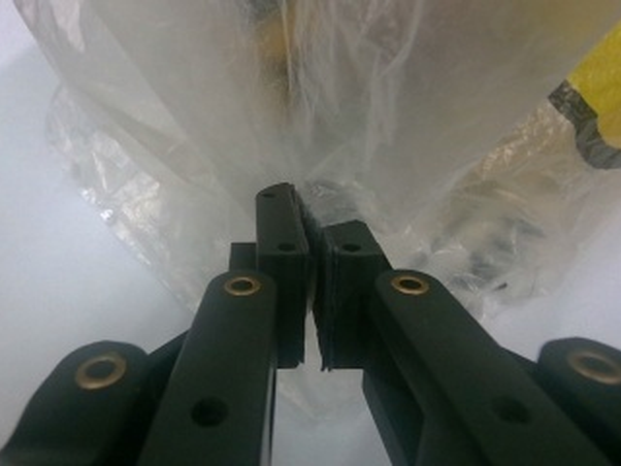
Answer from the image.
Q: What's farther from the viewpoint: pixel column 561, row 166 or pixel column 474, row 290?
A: pixel column 561, row 166
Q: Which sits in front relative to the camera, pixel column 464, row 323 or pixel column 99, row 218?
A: pixel column 464, row 323
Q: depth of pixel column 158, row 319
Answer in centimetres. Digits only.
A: 13.0
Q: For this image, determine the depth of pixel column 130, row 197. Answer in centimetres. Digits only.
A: 14.7
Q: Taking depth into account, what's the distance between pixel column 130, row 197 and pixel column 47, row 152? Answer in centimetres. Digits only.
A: 4.6
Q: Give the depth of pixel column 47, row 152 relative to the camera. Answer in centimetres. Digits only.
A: 15.8
